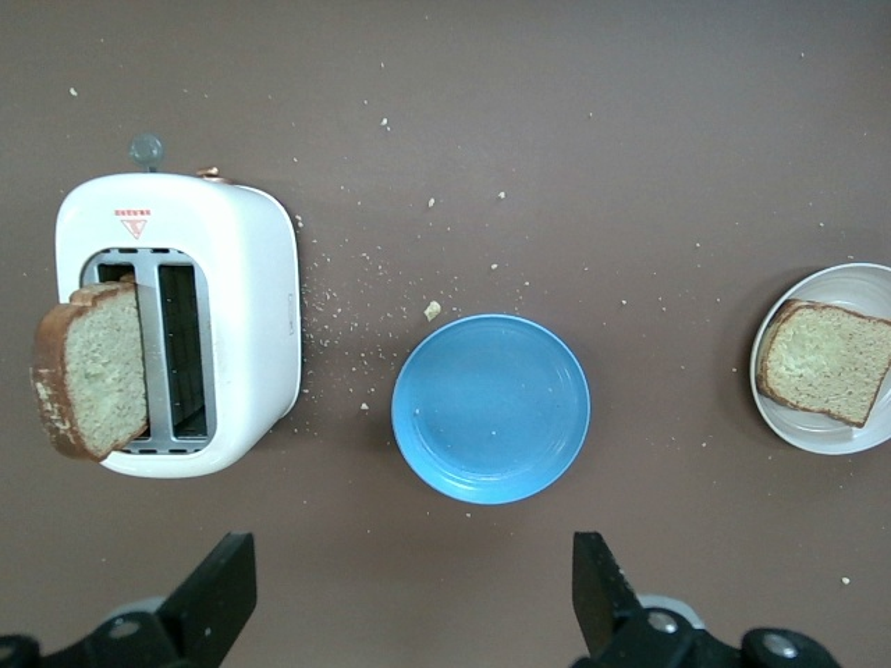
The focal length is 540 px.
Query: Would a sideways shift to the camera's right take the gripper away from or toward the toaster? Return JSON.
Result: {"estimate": "away from"}
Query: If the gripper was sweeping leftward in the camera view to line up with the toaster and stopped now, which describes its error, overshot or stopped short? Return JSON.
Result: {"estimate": "stopped short"}
